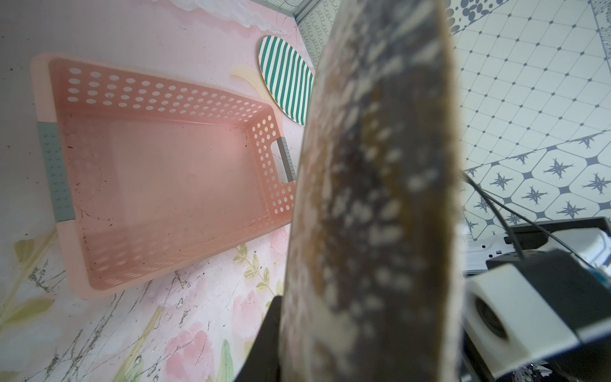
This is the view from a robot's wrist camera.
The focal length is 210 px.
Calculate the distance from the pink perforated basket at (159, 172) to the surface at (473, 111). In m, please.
0.772 m
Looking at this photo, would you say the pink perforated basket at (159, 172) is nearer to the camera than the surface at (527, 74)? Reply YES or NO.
YES
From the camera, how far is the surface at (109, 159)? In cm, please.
26.7 cm
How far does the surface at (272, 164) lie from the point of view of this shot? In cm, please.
41.7 cm
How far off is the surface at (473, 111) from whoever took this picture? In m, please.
0.607 m
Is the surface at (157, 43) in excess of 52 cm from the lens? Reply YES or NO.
NO
